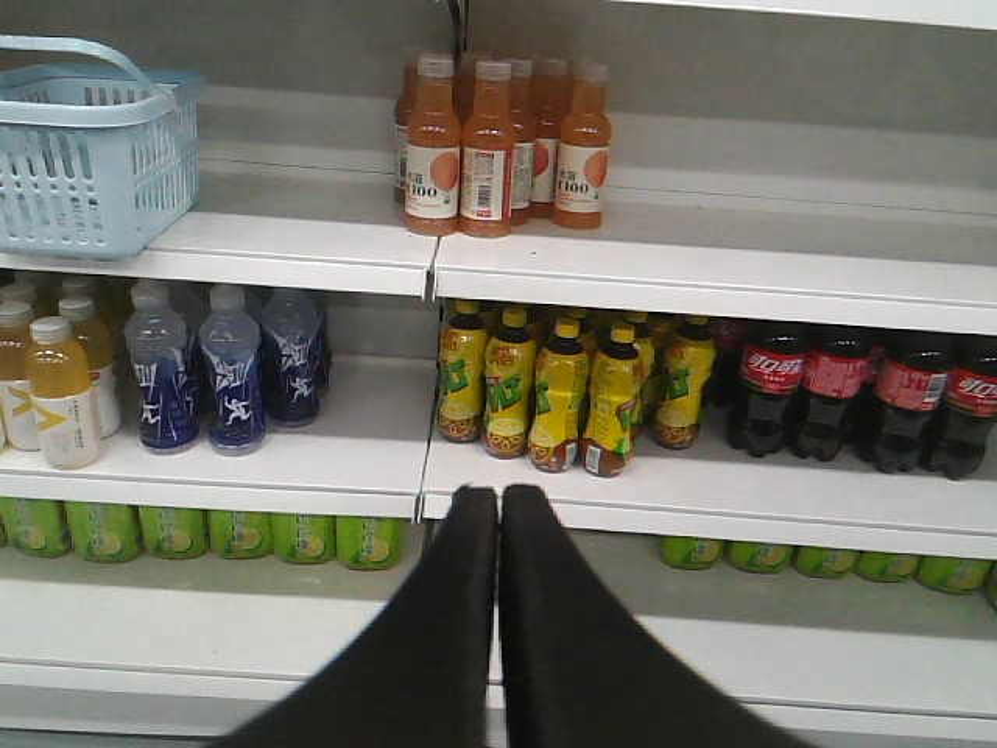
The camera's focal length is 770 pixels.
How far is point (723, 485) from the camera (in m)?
1.01
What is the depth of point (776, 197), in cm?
113.2
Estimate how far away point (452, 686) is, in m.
0.07
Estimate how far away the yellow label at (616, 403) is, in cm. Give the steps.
Real size ≈ 5.6 cm
Endpoints: (591, 400), (636, 406)
Size in the image = sqrt((636 - 591)^2 + (406 - 400)^2) = 45 px
Depth = focal length * real size / size in the image = 770 * 5.6 / 45 = 95.8 cm
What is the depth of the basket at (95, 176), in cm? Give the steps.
Real size ≈ 20.1 cm
Endpoints: (92, 257), (102, 45)
Size in the image = sqrt((102 - 92)^2 + (257 - 45)^2) = 212 px
Depth = focal length * real size / size in the image = 770 * 20.1 / 212 = 73.0 cm
